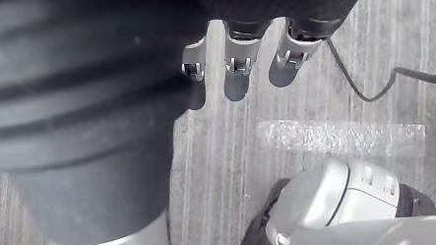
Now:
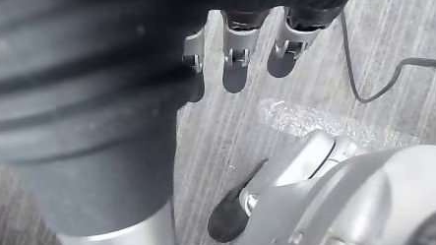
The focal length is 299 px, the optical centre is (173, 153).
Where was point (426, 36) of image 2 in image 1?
[401, 27]
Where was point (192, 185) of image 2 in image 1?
[214, 223]
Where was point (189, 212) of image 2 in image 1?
out of view
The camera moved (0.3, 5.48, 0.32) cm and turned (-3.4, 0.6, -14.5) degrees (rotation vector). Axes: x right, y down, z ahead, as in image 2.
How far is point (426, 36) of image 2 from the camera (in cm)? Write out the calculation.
In image 1: (401, 27)
Lens distortion: small
With the camera's turn undone = (401, 27) rotated by (3.4, -0.6, 14.5) degrees = (428, 69)
Disparity in y = 69 - 36 = 33 px
Pixels from centre = 69 - 153 = -84 px
Depth = (focal length * move down - pixels from centre * move ahead) / disparity = (299 * 5.48 - (-84) * 0.32) / 33 = (1638.52 - (-26.88)) / 33 = 1665.4 / 33 = 50.5 cm
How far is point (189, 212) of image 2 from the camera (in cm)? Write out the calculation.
In image 1: out of view, so can't triangulate
Estimated depth ≈ 58.6 cm
